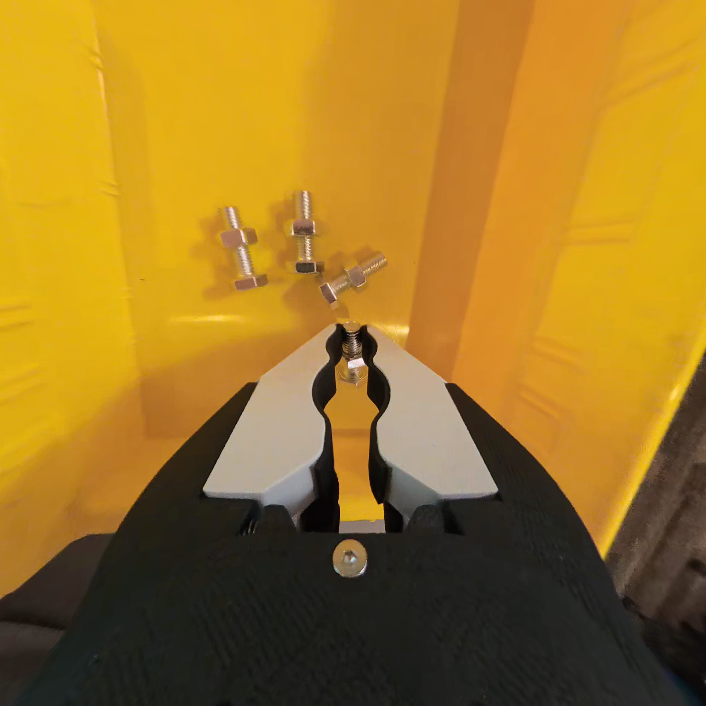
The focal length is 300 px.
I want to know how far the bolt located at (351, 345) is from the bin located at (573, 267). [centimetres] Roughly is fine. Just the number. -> 10
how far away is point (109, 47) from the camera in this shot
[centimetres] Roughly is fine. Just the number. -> 12
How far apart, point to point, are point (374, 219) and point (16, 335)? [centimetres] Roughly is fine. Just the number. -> 15
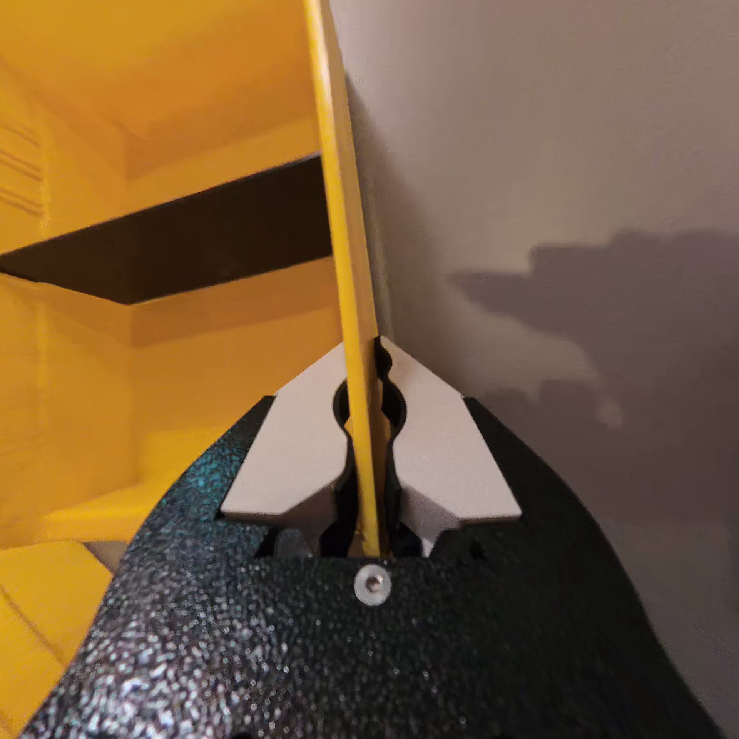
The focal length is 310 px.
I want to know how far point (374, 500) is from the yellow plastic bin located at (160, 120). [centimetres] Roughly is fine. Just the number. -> 30
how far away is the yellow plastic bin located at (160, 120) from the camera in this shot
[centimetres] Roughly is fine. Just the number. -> 22
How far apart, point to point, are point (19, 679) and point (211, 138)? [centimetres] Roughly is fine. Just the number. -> 32
